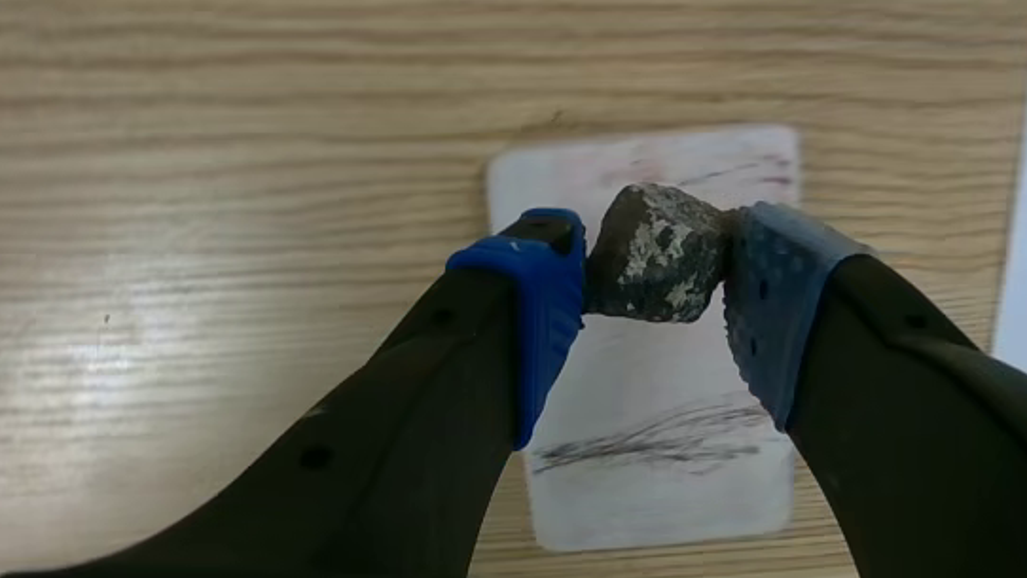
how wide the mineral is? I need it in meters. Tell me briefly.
Maybe 0.02 m.
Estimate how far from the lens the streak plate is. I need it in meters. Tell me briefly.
It's roughly 0.17 m from the lens.
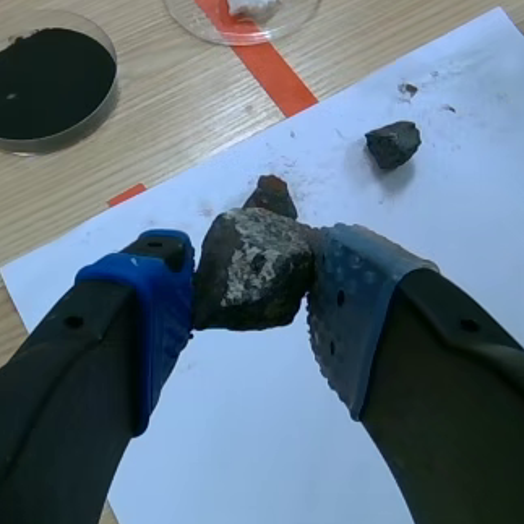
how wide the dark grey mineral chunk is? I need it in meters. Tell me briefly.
Maybe 0.03 m.
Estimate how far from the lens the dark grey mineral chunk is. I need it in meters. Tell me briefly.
It's roughly 0.14 m from the lens.
